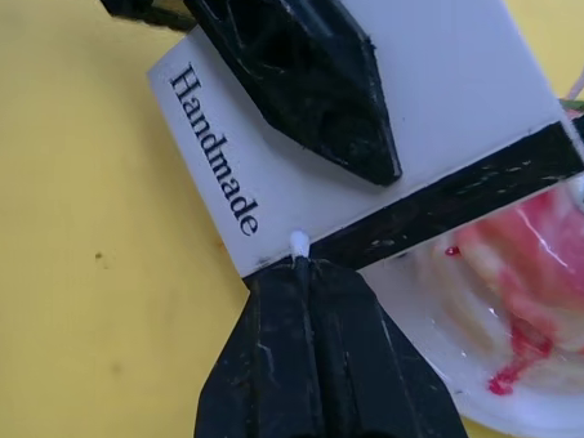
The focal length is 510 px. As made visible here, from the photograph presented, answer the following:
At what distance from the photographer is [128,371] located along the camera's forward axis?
0.16 meters

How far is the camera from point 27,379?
0.499 feet

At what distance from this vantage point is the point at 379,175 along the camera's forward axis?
0.10m

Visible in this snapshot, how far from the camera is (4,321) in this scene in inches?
6.30

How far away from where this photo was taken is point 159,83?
0.446 ft

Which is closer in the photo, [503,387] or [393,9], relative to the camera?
[393,9]

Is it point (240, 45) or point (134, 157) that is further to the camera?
point (134, 157)

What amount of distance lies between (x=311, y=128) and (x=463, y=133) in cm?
3.0

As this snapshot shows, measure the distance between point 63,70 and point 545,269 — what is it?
0.21 meters

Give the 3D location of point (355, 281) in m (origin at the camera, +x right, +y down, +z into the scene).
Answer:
(0.011, 0.011, 0.088)

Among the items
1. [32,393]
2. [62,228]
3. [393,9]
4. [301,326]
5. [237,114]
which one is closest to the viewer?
[301,326]

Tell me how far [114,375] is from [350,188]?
0.332 feet

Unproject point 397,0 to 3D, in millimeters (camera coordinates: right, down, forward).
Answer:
(21, -43, 101)

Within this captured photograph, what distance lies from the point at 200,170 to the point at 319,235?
38 mm

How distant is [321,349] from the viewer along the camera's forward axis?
0.07 metres

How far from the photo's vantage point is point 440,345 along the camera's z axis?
17.3cm

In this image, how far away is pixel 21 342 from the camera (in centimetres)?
15.8

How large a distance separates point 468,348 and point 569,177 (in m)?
0.09

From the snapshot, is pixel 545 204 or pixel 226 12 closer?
pixel 226 12

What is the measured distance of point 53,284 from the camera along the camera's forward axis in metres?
0.17

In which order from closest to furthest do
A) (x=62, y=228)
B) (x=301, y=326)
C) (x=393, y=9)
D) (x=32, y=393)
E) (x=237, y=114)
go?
(x=301, y=326) < (x=393, y=9) < (x=237, y=114) < (x=32, y=393) < (x=62, y=228)

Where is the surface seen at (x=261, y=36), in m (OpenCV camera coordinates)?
(-0.007, -0.038, 0.106)
